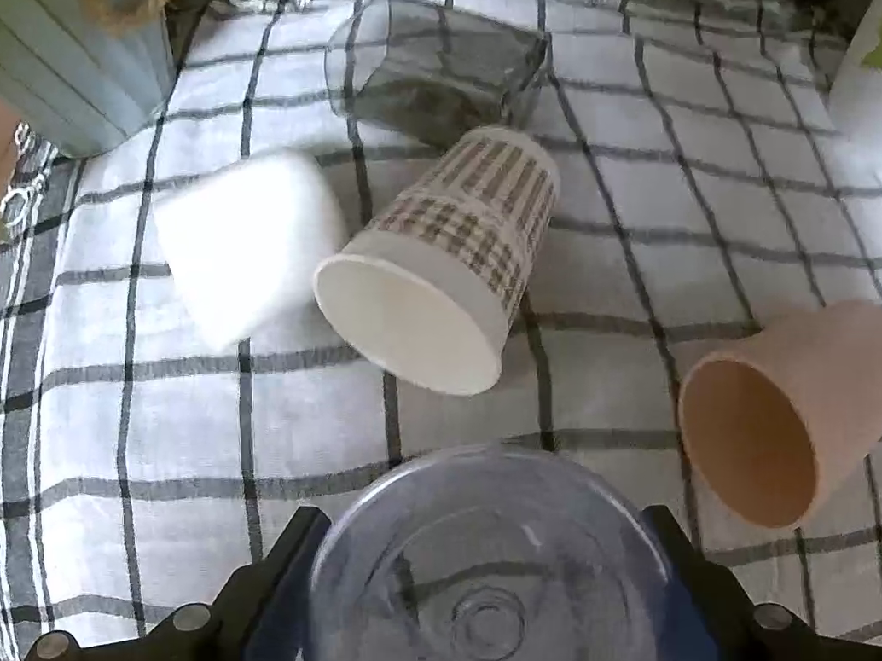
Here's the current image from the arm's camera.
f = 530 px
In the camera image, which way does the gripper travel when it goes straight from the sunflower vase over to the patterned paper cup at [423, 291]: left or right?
right

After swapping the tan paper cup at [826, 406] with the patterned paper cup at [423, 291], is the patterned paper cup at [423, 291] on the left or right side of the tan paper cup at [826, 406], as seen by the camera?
right

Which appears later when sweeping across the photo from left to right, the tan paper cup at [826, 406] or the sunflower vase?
the tan paper cup

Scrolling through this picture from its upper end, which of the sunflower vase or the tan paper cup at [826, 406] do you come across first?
the sunflower vase

